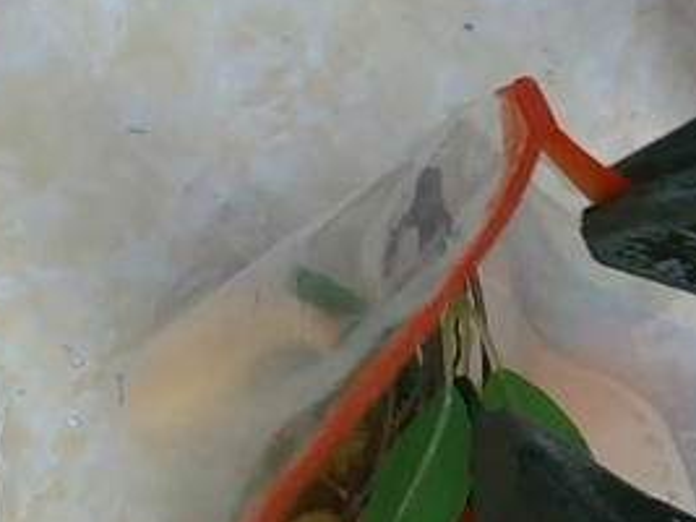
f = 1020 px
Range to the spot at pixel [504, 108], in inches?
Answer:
6.5 inches
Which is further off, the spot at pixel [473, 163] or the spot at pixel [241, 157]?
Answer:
the spot at pixel [241, 157]
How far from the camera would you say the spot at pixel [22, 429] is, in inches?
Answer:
15.1 inches
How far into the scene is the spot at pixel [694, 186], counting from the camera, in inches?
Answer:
5.5 inches
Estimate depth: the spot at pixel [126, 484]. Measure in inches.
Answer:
15.1 inches
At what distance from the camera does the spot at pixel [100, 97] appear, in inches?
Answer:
15.5 inches
